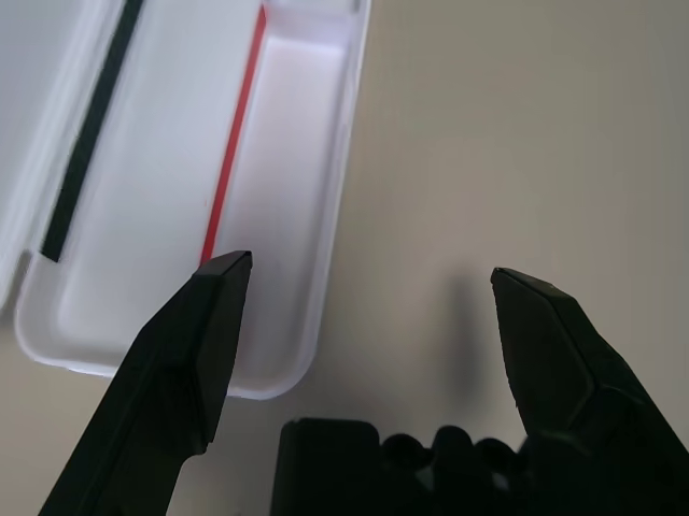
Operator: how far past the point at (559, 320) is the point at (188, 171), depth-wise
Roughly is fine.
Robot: Roughly 6 cm.
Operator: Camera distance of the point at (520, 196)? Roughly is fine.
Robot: Somewhere near 15 cm.
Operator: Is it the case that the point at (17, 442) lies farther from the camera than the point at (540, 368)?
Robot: yep
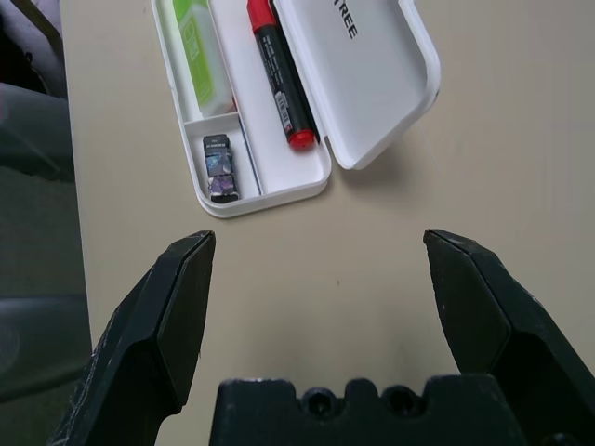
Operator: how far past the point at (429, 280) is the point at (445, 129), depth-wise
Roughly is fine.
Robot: Roughly 4 cm.
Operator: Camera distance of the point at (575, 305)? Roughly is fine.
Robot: Somewhere near 23 cm.
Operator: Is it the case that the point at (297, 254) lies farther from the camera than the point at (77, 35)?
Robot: nope
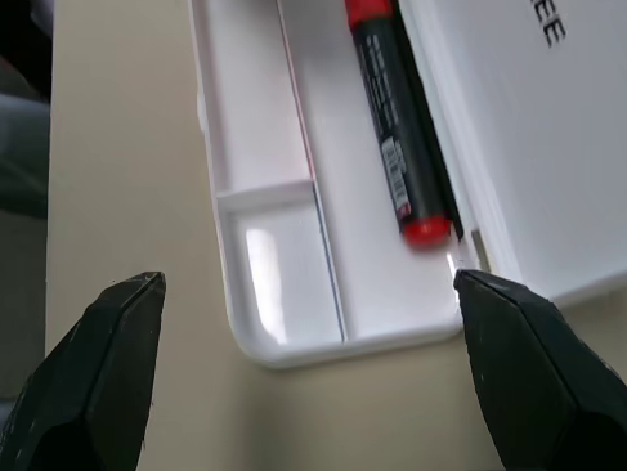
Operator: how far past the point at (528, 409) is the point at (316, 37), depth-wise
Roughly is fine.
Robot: Roughly 13 cm.
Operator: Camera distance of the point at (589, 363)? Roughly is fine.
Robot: Somewhere near 9 cm.
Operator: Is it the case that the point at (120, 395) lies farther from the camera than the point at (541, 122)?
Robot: nope
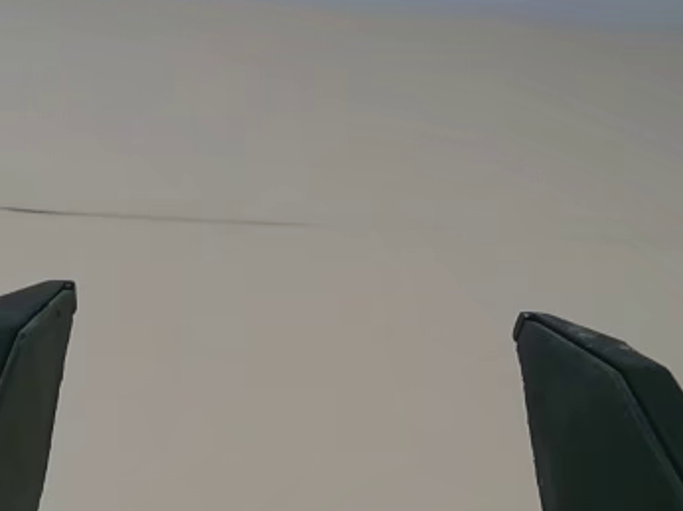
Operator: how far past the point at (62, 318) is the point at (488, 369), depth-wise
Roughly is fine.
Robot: Roughly 22 cm.
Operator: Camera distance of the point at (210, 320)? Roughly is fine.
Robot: Somewhere near 34 cm.
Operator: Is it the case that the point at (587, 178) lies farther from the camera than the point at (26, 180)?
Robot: yep
